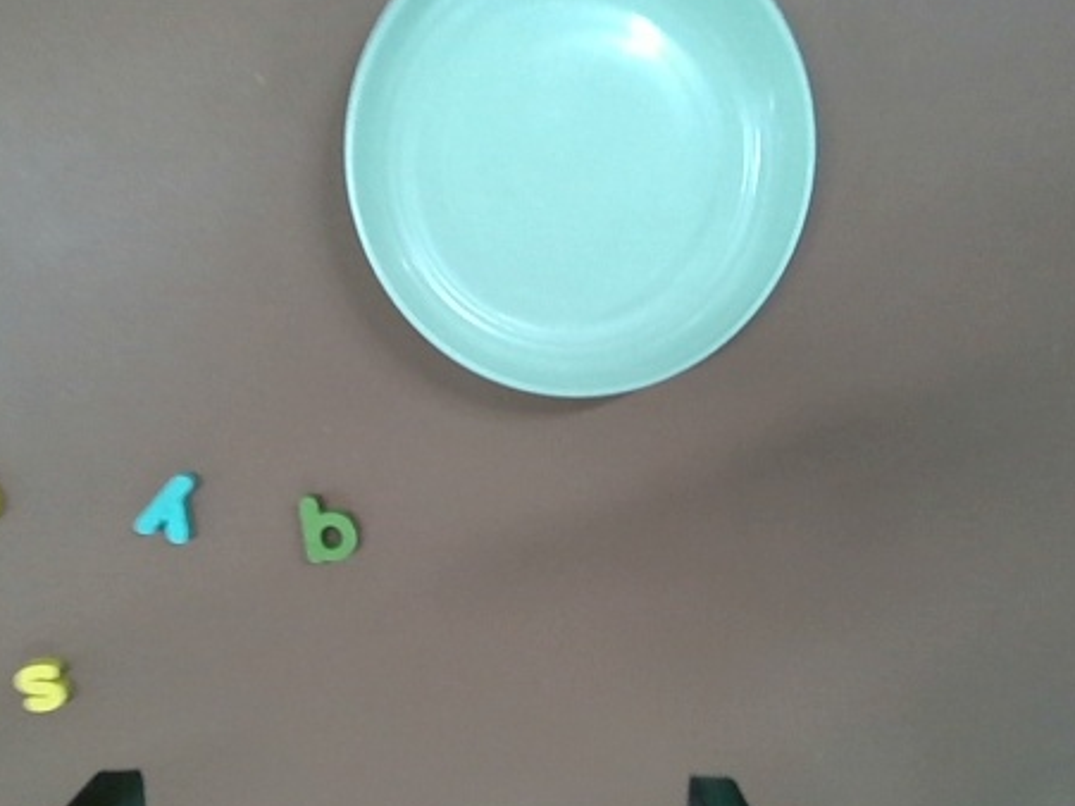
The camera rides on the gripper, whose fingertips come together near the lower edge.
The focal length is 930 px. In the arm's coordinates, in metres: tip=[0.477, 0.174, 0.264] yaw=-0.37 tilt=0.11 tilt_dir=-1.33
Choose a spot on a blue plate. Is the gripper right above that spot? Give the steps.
Blue plate: at (582, 106)
Where the gripper would land: (419, 469)
Offset right in the picture ≈ 0.074 m
Offset up in the picture ≈ 0.161 m
Picture right, in the arm's axes = (cos(yaw), sin(yaw)) = (cos(-0.37), sin(-0.37)) = (0.932, -0.362)
Picture up, in the arm's axes = (-sin(yaw), cos(yaw)) = (0.362, 0.932)
Move = offset right × picture right + offset up × picture up = 0.074 × (0.932, -0.362) + 0.161 × (0.362, 0.932) = (0.127, 0.123) m
Goal = tip + move = (0.477, 0.174) + (0.127, 0.123) = (0.604, 0.297) m
Length of the move = √(0.127² + 0.123²) = 0.177 m
Lined up (within 0.02 m)? 0.177 ≥ 0.02, so no
